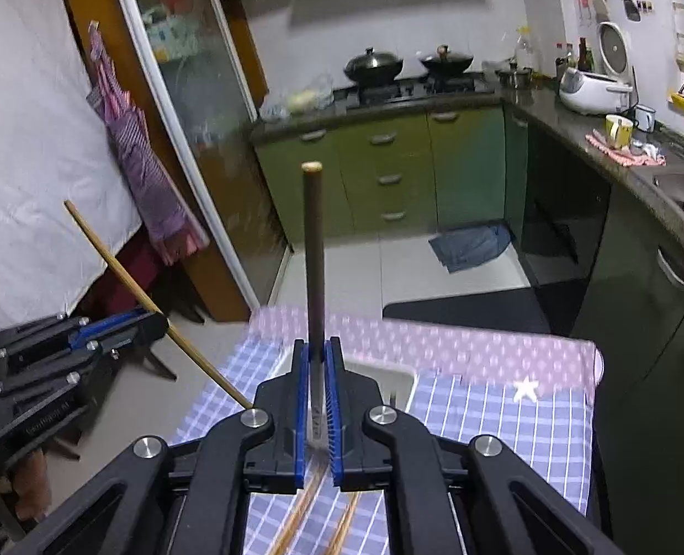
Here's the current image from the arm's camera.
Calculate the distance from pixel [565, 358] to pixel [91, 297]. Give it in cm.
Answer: About 154.1 cm.
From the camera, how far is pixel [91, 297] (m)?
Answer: About 1.129 m.
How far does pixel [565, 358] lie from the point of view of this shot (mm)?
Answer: Estimated at 435 mm.
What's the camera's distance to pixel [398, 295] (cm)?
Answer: Roughly 167.0 cm.
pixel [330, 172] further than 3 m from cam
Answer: no
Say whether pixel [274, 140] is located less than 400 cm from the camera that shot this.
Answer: yes
